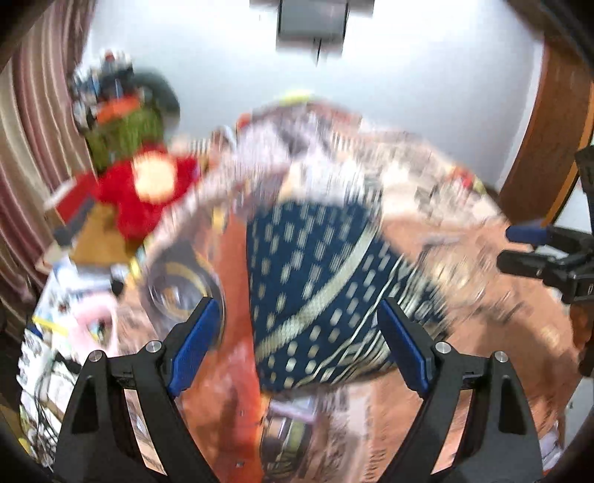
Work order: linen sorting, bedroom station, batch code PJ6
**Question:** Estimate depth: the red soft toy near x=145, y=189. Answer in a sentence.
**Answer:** The depth is 422mm.

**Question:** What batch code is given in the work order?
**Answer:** PJ6

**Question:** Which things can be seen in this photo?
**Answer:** A patterned dark blue cloth, a printed bedspread, a red fluffy item, a curtain, a wooden door and black gripper jaws with blue pads.

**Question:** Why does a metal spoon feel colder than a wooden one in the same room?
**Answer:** Metal conducts heat away from your hand faster than wood does.

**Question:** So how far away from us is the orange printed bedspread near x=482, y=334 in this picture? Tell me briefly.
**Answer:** Looks like 200mm.

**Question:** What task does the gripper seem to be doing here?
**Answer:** Probably folding or picking up a cloth

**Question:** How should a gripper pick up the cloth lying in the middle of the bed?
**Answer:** Pinch an edge or a raised fold gently between the pads and lift slowly so it doesn't snag the cover beneath.

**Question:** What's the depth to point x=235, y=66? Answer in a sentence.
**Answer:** It's roughly 1132mm from the lens.

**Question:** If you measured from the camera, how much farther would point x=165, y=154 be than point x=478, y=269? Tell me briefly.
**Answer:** Approximately 192mm.

